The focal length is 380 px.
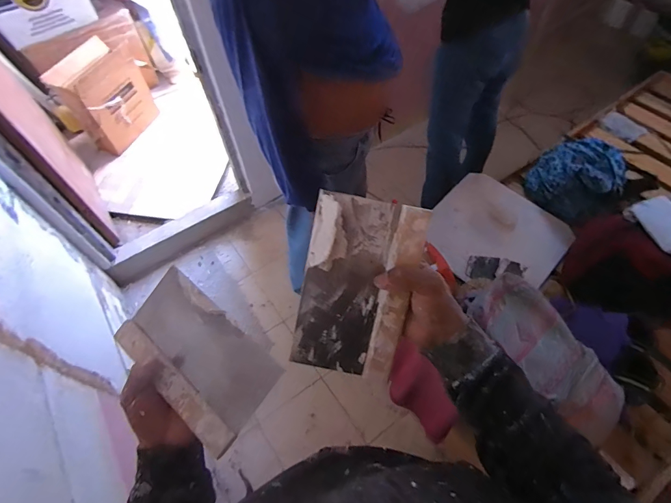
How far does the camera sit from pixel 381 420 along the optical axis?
1.544 m

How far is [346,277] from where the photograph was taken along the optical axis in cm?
41.1

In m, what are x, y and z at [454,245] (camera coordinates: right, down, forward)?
(0.462, -0.024, 1.478)

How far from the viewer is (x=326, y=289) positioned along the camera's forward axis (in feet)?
1.355

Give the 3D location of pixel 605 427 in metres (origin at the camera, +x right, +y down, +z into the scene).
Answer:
(0.635, 0.416, 0.904)

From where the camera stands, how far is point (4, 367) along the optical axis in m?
0.717

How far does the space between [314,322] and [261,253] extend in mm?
1620

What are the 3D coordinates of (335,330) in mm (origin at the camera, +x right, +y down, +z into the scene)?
(0, 89, 426)

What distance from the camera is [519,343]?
0.959 metres

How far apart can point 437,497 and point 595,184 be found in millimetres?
1459

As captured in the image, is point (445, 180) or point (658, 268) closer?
point (658, 268)

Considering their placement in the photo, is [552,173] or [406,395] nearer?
[406,395]

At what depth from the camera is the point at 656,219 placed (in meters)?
1.174

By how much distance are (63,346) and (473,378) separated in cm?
117.0

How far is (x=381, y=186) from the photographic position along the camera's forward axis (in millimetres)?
2745

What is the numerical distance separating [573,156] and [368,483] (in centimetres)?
160.7

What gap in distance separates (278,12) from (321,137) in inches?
11.43

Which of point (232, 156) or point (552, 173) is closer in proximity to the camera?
point (552, 173)

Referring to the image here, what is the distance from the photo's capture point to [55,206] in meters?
1.488

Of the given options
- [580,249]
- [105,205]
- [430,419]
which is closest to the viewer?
[430,419]

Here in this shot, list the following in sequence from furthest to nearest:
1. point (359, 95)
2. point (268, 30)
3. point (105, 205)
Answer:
point (105, 205) → point (359, 95) → point (268, 30)

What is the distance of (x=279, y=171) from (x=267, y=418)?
3.889ft

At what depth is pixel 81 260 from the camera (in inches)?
63.00
